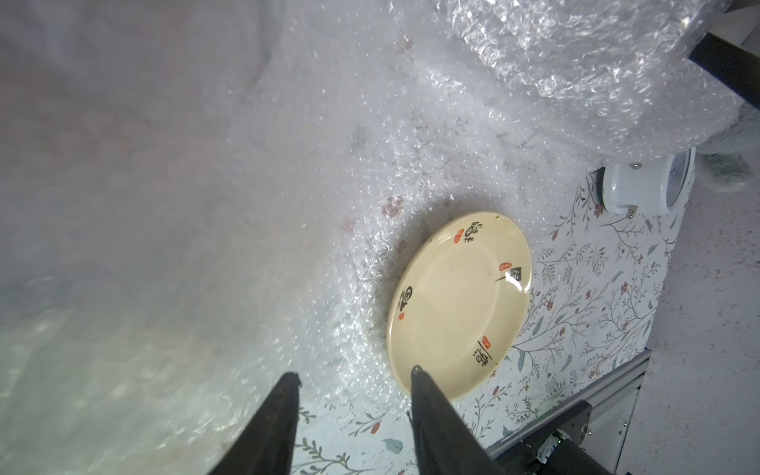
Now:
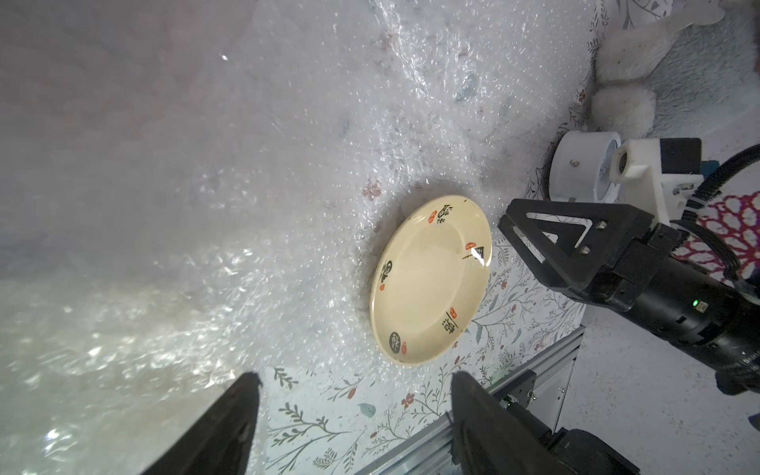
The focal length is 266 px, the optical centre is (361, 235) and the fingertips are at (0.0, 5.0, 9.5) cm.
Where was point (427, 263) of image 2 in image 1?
[454, 287]
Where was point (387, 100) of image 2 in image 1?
[402, 109]
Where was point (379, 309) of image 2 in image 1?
[398, 340]
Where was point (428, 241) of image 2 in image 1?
[454, 263]
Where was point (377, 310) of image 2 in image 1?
[394, 341]
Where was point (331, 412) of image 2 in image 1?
[353, 448]
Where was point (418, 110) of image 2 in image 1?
[439, 118]
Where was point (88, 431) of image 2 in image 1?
out of view
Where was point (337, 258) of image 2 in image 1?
[352, 283]
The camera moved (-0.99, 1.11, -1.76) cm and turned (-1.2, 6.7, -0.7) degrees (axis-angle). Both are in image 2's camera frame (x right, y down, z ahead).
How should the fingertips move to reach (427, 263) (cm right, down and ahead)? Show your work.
Match in image 1: (454, 287)
Lens distortion: small, but non-square pixels can throw off triangulation
Depth by eye ≈ 24.1 cm
Right of the camera = (x − centre x) × depth ÷ focal length = (427 − 361) × 24.1 ÷ 266 = 6.0 cm
Down from the camera = (y − centre y) × depth ÷ focal length = (263 − 235) × 24.1 ÷ 266 = 2.5 cm
Offset = (right, down, depth) − fingertips = (6.0, 2.5, 24.1) − (0.0, 5.0, 9.5) = (6.0, -2.5, 14.6) cm
Is that point where the fingertips would close? no
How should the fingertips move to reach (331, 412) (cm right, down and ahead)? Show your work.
Match in image 1: (353, 448)
Lens distortion: small
With the camera's turn undone = (353, 448) rotated by (1.2, -6.7, 0.7) degrees = (319, 441)
Shift in y = 441 − 412 = 29 px
Pixels from centre = 441 − 235 = 206 px
Depth = (focal length × move down − pixels from centre × move ahead) ÷ shift = (266 × 1.11 − 206 × (-1.76)) ÷ 29 = (295.26 − (-362.56)) ÷ 29 = 657.82 ÷ 29 = 22.7 cm
Right of the camera ≈ -2.6 cm
Down from the camera ≈ 14.2 cm
Offset = (right, down, depth) − fingertips = (-2.6, 14.2, 22.7) − (0.0, 5.0, 9.5) = (-2.6, 9.2, 13.2) cm
Is that point where the fingertips would close? no
